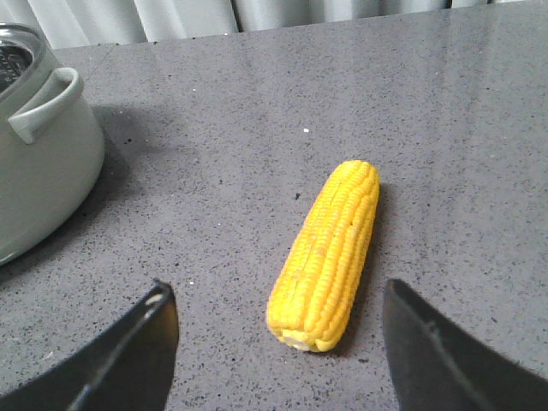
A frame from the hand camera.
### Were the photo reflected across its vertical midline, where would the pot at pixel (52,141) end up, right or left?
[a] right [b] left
a

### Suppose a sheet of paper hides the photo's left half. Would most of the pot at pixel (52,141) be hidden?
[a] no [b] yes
b

